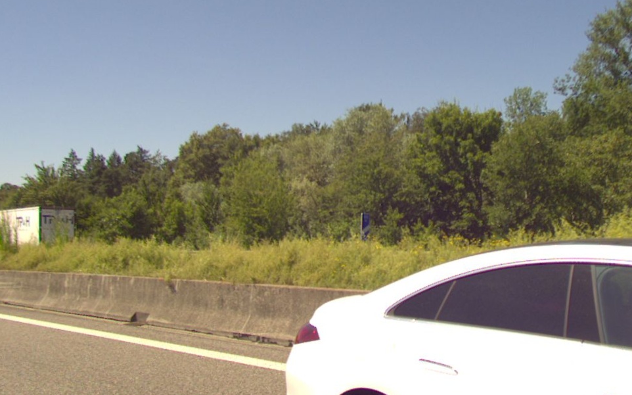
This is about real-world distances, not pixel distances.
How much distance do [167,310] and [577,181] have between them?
85.9 feet

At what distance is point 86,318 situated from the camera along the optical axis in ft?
44.8

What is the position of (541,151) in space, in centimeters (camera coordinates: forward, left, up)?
(3259, -1148, 229)

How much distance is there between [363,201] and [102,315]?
88.8 feet

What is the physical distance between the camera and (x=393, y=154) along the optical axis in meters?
41.4

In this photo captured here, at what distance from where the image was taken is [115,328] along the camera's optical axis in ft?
38.3

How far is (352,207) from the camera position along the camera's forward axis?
39.6 meters

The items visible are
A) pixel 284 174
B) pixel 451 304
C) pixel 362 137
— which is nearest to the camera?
pixel 451 304

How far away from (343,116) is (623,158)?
75.8ft

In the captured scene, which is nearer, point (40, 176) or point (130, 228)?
point (130, 228)

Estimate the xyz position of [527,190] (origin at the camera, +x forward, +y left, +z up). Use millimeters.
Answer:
(33671, -11149, 357)

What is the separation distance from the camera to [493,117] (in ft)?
128

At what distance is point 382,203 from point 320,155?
60.9ft

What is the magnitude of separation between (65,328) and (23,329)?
75cm

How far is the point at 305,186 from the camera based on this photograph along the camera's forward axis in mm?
52613

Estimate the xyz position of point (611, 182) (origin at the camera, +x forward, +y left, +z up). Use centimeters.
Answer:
(3337, -1557, 82)

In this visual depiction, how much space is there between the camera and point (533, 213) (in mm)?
32464

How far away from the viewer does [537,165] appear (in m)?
32.3

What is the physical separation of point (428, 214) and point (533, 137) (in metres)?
9.57

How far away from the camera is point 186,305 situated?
1159 centimetres

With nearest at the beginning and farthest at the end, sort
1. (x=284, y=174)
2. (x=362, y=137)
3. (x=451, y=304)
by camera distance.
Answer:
(x=451, y=304)
(x=362, y=137)
(x=284, y=174)

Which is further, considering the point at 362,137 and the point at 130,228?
the point at 130,228

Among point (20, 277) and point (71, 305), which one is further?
point (20, 277)
